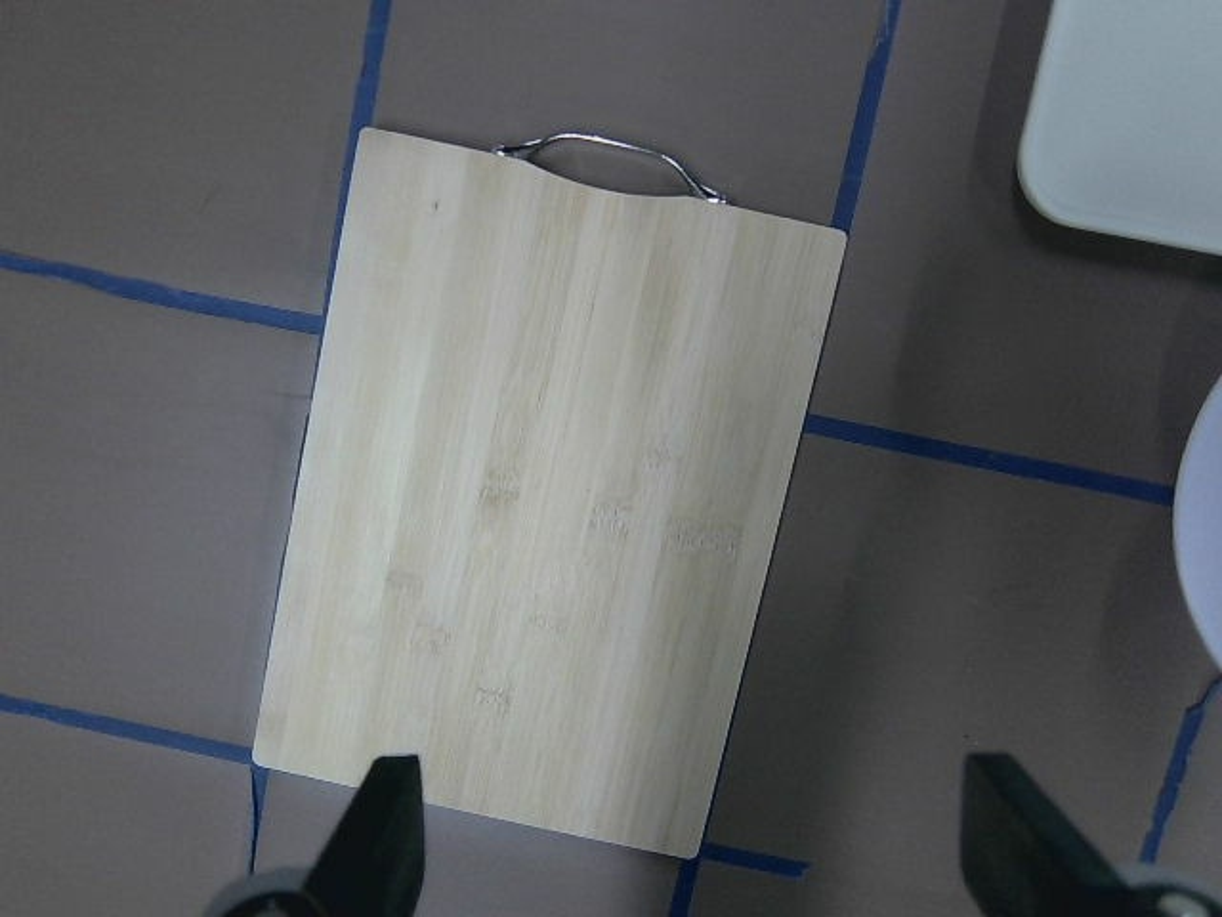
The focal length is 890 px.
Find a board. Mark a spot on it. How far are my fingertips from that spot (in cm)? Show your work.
Where the fingertips would meet: at (684, 779), depth ≈ 16.0 cm
Board: at (566, 367), depth ≈ 43.9 cm
Forward = object depth − fingertip depth = 43.9 − 16.0 = 27.9 cm
Right of the fingertips ≈ -3.7 cm
Down from the fingertips ≈ -10.4 cm
Straight-line distance = √(forward² + right² + down²) = √(27.9² + (-3.7)² + (-10.4)²) = 30.0 cm
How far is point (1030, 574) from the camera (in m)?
0.453
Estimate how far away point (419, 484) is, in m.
0.448
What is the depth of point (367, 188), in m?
0.433
